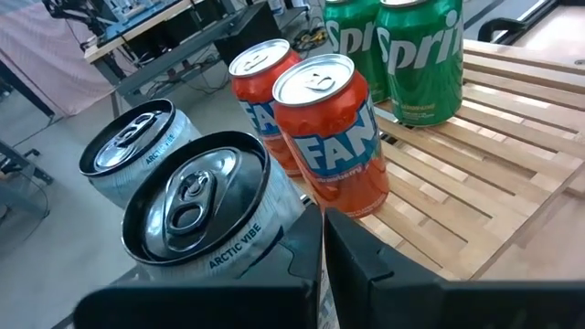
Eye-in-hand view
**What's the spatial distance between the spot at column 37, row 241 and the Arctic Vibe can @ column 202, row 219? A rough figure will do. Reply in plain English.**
Roughly 303 centimetres.

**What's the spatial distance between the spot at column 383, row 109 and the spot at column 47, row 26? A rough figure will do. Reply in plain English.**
Roughly 454 centimetres.

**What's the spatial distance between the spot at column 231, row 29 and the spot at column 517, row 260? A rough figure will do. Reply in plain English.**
Roughly 238 centimetres.

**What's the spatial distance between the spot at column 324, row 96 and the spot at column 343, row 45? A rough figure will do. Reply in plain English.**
Roughly 15 centimetres.

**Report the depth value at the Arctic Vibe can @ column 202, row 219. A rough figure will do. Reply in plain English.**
9 centimetres.

